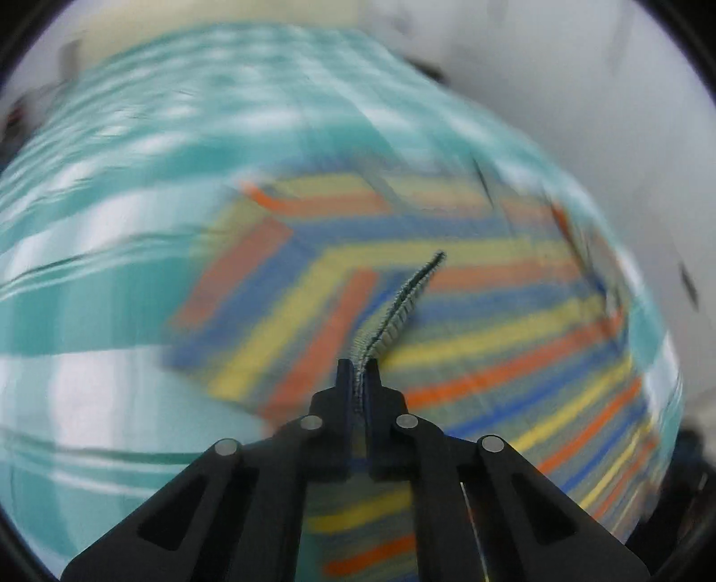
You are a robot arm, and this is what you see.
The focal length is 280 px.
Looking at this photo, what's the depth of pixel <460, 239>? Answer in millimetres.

229

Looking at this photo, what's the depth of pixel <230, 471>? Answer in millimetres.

56

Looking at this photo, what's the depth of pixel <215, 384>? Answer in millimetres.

138

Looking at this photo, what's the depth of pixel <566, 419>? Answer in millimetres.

148

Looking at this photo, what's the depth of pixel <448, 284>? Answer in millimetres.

201

